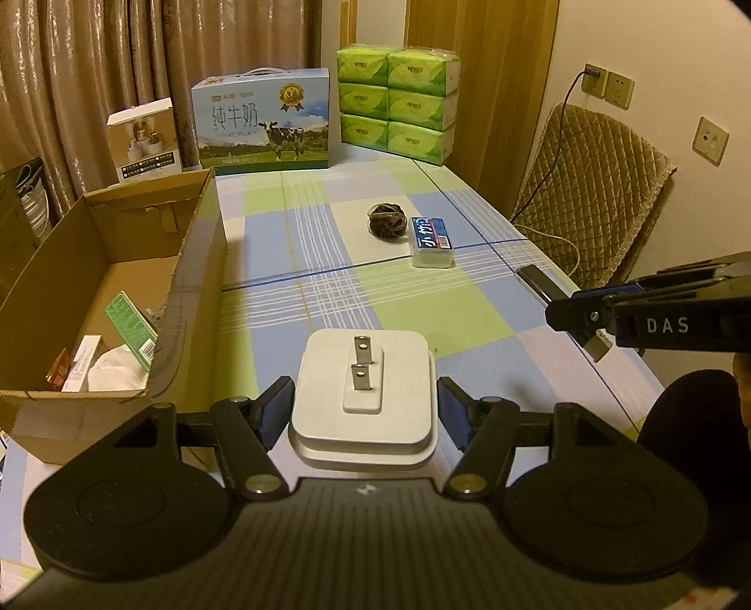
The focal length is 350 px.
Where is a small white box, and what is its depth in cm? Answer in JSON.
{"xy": [146, 141], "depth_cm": 51.1}
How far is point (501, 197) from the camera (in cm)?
111.9
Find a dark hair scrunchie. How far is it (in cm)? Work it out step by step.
Location: (386, 220)
Edges: (368, 222), (407, 222)
Size in pixels = 407 − 368 = 39 px
Physical size ≈ 5.7 cm
Depth = focal length × physical size ÷ size in pixels = 350 × 5.7 ÷ 39 = 51.2 cm
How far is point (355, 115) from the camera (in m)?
0.751
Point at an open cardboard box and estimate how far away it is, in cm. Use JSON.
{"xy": [197, 263], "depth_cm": 31.2}
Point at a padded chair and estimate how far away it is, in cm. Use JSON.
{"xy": [595, 197], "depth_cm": 75.9}
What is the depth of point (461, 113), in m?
0.840
